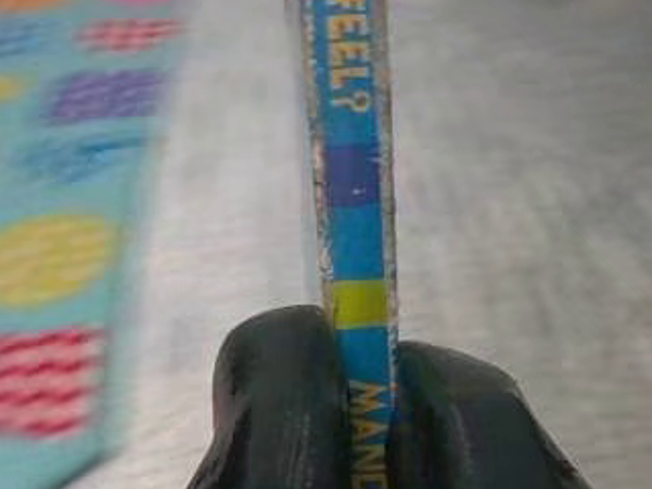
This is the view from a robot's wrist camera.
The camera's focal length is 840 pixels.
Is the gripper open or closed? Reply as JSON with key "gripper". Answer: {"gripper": "closed"}
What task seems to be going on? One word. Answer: Grasping
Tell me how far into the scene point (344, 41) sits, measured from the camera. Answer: The camera is 84 millimeters from point (344, 41).
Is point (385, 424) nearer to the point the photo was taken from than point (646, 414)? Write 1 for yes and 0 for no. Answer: 1
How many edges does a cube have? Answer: Twelve edges
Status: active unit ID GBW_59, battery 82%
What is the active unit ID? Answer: The active unit ID is GBW_59.
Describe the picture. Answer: Two dark gripper fingers hold a thin blue item with lettering along it, above a pale surface with a blurry teal, colorfully patterned item at the left.
